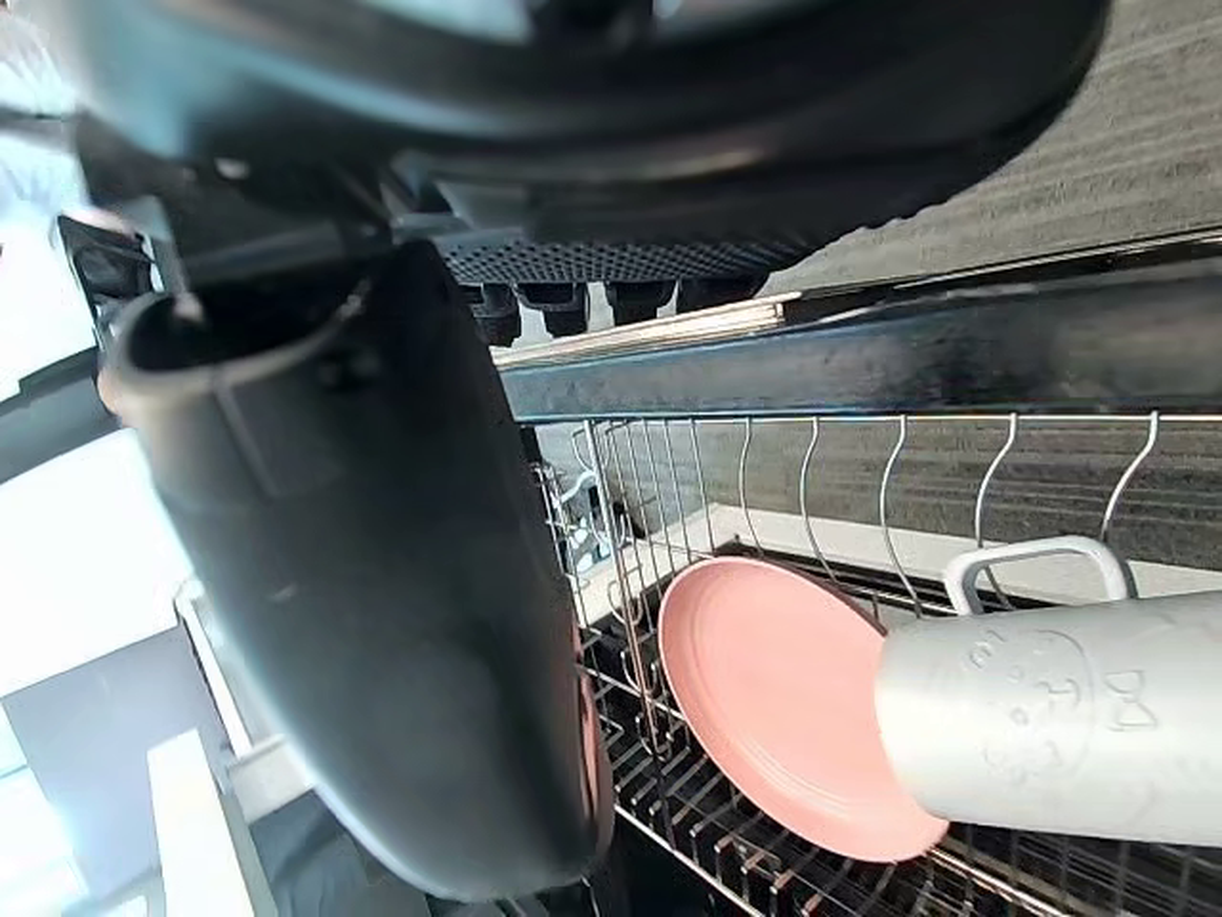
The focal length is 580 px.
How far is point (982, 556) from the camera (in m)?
0.23
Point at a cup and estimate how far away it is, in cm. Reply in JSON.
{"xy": [1072, 721], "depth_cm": 16.3}
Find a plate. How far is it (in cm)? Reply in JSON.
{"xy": [770, 658], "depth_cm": 36.6}
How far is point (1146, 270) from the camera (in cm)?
9.4
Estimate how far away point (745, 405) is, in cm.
16.4
